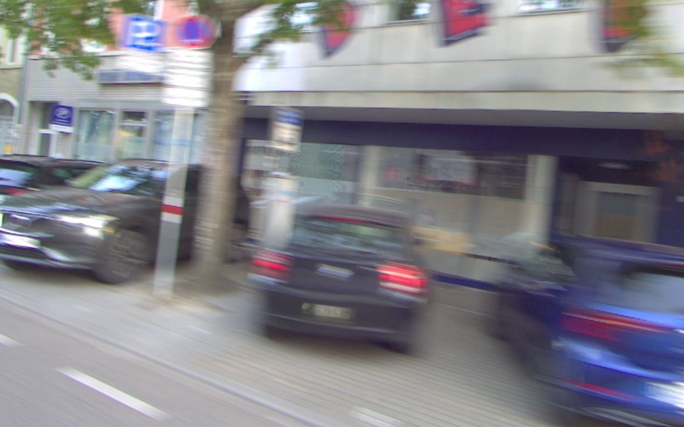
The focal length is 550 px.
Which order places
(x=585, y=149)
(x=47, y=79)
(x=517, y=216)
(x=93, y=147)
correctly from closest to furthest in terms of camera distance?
(x=585, y=149), (x=517, y=216), (x=93, y=147), (x=47, y=79)

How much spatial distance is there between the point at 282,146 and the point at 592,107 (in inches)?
205

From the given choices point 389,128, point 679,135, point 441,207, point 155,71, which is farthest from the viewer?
point 389,128

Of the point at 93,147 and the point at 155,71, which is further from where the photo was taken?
the point at 93,147

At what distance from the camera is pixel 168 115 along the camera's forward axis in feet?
53.9

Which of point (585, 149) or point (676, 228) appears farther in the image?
point (585, 149)

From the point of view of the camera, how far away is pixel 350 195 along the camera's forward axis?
12.4 m

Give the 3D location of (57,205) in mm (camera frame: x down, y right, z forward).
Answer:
(-101, -3674, 7530)

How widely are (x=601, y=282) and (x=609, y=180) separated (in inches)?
298

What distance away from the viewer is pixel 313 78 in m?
13.0

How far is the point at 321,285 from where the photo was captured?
206 inches

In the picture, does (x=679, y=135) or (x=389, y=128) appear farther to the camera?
(x=389, y=128)

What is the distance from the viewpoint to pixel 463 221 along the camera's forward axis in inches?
421

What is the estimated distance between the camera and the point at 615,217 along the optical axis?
10.6m

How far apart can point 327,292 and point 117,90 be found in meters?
14.8

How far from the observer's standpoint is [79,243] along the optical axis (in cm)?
734

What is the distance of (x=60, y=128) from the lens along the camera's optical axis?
18844 millimetres

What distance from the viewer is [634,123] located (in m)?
8.31

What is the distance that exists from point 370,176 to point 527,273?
669cm

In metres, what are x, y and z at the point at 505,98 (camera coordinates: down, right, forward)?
(-1.76, 2.61, 8.61)

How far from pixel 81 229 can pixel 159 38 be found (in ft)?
8.31

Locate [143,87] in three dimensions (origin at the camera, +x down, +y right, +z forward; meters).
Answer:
(-3.59, -5.83, 16.91)

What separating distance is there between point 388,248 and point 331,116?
22.8ft
